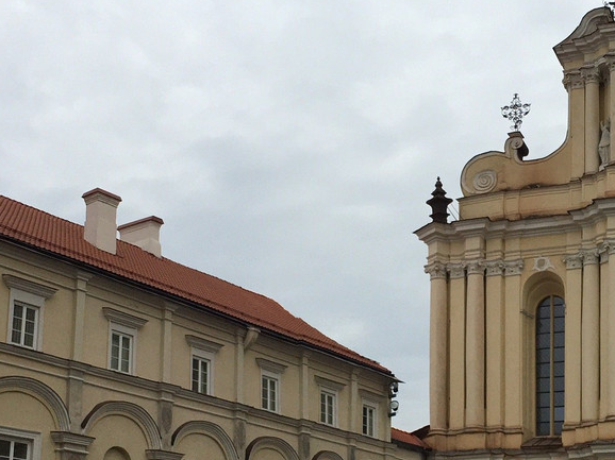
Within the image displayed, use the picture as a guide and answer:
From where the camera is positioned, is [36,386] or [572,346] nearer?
[36,386]

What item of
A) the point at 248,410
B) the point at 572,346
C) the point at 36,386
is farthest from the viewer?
the point at 572,346

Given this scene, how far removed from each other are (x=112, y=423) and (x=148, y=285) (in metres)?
3.68

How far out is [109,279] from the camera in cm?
3551

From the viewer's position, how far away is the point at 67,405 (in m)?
33.7

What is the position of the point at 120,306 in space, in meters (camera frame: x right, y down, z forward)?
(-4.66, 1.92, 35.94)

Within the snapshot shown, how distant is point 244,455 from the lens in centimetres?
3916

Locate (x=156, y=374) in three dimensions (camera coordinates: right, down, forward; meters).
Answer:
(-3.86, 3.72, 36.79)

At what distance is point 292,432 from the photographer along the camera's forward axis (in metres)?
41.4

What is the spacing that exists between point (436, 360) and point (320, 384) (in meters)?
6.88

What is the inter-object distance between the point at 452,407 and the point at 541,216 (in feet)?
23.6

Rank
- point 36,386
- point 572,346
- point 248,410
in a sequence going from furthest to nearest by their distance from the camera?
1. point 572,346
2. point 248,410
3. point 36,386

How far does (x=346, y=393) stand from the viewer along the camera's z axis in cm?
4453

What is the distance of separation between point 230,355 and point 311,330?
8.91 metres

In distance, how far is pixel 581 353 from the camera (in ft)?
152

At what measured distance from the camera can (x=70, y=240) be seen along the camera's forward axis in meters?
37.0

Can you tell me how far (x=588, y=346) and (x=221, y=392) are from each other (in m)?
13.3

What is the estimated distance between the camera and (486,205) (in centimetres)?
4937

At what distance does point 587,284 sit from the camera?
46212mm

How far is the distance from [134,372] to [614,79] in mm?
20268

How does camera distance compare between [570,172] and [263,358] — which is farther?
[570,172]

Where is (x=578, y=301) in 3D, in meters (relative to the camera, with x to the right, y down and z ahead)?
(8.97, 2.36, 46.65)

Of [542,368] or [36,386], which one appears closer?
[36,386]
